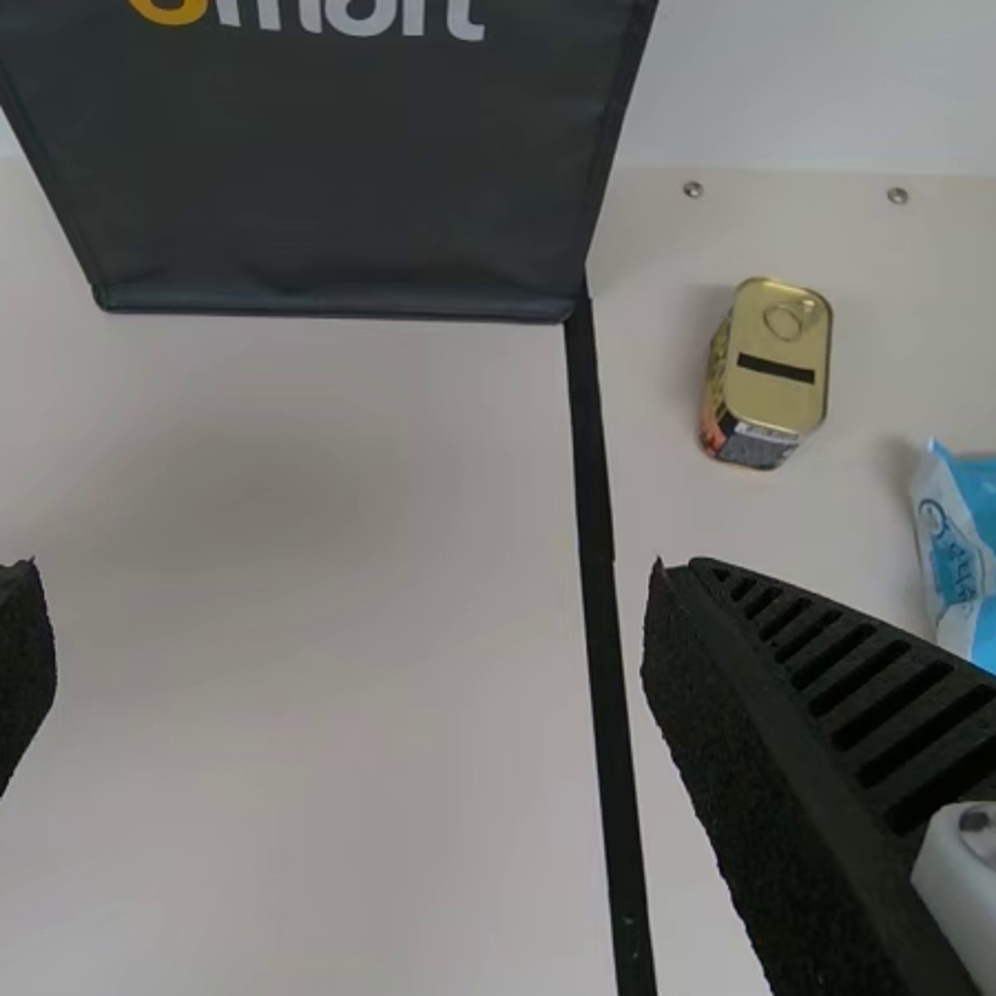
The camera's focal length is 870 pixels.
**I'm curious how long the can is. A rough figure will do. Reply in plain English.**
I make the can about 109 millimeters.

**Would a 150 millimeters slot accommodate the can widthwise?**
yes

**Distance between the can at (771, 353) and the black strip at (623, 784) please
A rough figure will do. Reply in plain English.**
About 246 millimeters, straight-line.

**What's the z-distance of the can from the camera? A rough figure will do. Reply in plain English.**
About 475 millimeters.

